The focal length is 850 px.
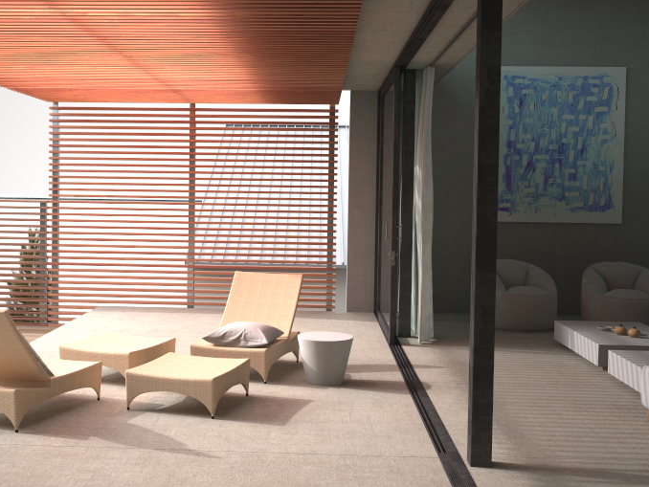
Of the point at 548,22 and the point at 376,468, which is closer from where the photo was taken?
the point at 376,468

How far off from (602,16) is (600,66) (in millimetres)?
648

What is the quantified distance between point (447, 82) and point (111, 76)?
15.5 ft

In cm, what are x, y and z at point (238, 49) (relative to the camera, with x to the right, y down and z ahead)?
(-70, -160, 688)

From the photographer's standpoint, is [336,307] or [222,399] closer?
[222,399]

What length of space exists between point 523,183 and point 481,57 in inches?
262

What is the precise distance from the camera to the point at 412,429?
590 centimetres

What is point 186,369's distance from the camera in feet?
20.8

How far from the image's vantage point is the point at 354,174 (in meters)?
11.3

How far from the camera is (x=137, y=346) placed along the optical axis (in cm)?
715

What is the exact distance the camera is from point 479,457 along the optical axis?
507 cm

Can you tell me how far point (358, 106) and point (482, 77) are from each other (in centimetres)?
644

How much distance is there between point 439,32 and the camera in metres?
7.11

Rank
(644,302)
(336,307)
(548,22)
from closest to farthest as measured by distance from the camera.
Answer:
1. (644,302)
2. (548,22)
3. (336,307)

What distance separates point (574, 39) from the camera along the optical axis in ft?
36.9

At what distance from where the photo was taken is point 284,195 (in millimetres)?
16627

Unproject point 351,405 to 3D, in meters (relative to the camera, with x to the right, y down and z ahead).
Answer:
(0.20, 1.23, 6.50)

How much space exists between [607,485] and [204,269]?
1043cm

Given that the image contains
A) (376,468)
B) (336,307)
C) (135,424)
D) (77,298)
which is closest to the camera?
(376,468)

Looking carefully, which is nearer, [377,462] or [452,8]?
[377,462]

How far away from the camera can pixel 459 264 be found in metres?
11.4

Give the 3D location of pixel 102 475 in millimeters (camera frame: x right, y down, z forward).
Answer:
(-1252, 1313, 4747)

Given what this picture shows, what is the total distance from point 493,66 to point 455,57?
3657mm
